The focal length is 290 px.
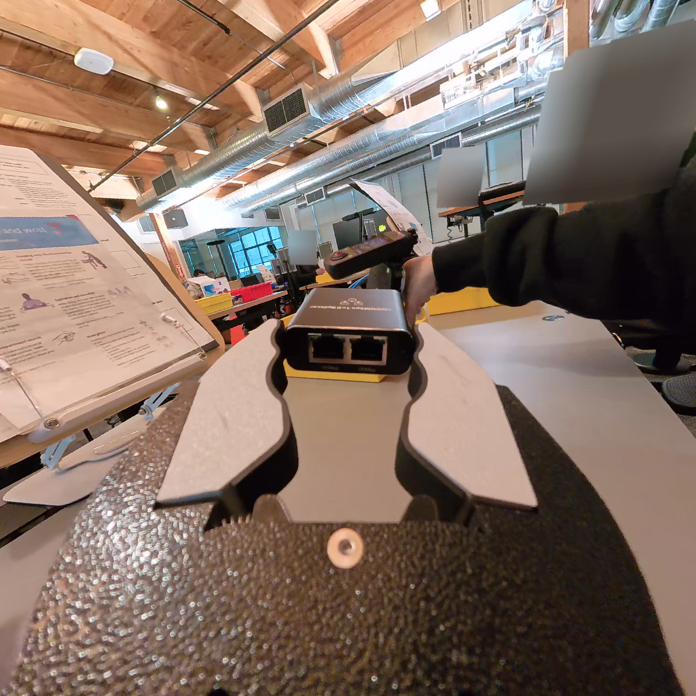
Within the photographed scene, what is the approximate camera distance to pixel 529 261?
34.7 cm

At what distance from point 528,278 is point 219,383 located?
0.38 meters

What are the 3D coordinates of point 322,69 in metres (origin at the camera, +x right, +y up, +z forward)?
(-0.303, 3.295, 3.458)

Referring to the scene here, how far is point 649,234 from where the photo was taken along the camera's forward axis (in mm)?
293

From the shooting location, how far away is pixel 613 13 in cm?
271.8

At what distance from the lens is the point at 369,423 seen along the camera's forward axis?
0.36 m

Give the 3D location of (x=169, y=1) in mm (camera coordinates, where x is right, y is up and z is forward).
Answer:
(-1618, 3142, 2652)

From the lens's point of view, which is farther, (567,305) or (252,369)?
(567,305)

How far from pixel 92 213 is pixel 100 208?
2.1 cm

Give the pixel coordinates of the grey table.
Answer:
(527, 357)

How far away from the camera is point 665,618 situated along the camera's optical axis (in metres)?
0.14

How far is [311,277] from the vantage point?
388.9 cm

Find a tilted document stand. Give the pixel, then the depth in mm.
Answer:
(94,301), 405 mm

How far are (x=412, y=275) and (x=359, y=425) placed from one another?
0.22 m

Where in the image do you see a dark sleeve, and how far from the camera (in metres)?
(564,256), 0.331 metres

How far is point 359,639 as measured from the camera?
0.04 metres

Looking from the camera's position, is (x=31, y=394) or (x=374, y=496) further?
(x=31, y=394)

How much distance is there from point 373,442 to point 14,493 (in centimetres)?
47.9

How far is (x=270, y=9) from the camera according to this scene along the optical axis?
8.748ft

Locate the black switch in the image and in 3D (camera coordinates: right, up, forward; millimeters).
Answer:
(348, 312), at (0, 16, 128)

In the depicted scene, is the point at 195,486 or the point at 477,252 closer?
the point at 195,486
